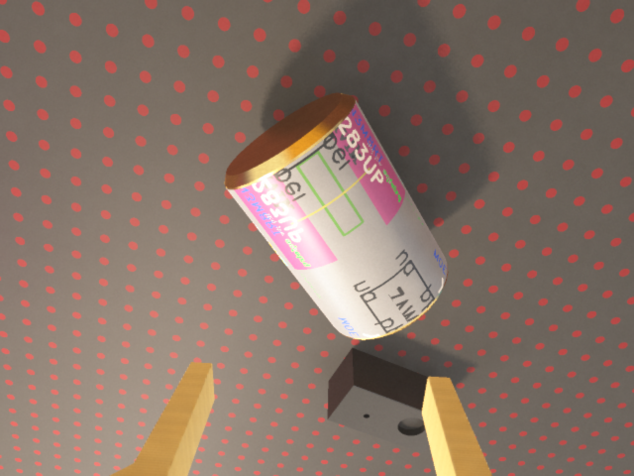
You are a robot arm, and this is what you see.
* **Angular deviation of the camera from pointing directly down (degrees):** 30
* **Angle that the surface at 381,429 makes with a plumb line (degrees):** 90
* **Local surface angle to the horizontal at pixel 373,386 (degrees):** 90
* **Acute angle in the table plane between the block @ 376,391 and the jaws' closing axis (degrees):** 23
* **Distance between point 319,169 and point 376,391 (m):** 0.184
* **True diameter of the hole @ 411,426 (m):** 0.020
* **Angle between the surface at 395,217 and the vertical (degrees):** 39
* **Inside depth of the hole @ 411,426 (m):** 0.005
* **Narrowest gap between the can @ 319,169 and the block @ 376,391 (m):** 0.063
